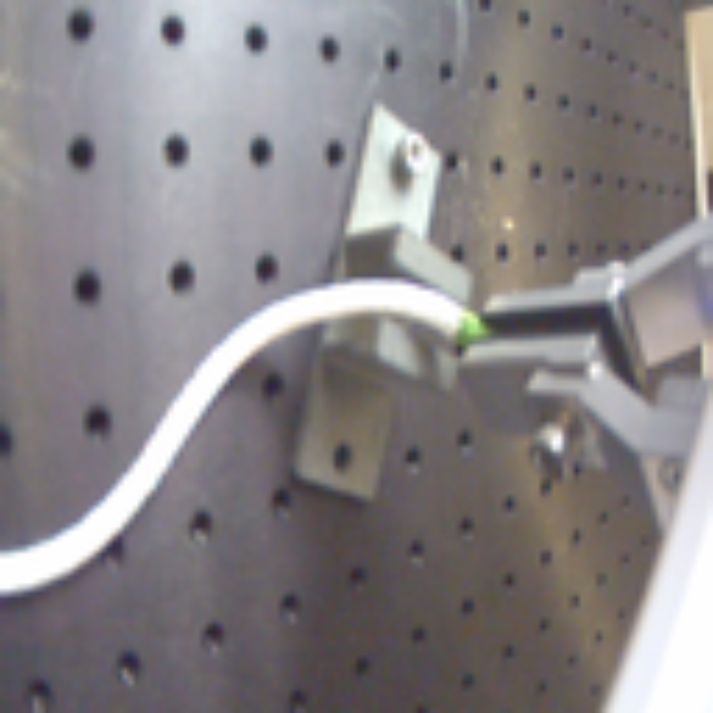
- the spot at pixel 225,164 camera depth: 6.0 in
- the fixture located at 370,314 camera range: 6.2 in
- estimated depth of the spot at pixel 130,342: 5.5 in
